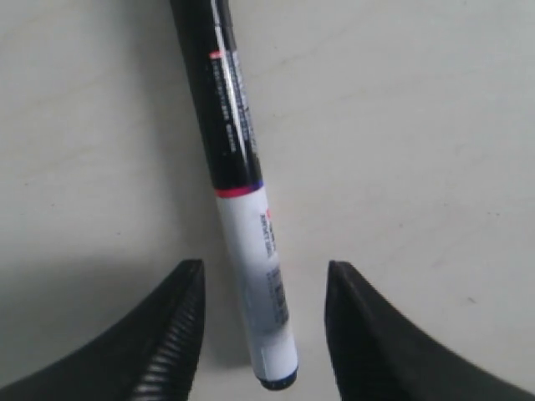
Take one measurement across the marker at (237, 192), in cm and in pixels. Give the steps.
Actual span ≈ 1.3 cm
Opposite edges: (216, 197), (263, 186)
Apparent span = √((263 − 216)² + (197 − 186)²) = 48 px
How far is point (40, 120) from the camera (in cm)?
11.6
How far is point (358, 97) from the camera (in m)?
0.120
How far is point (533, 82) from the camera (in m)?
0.122
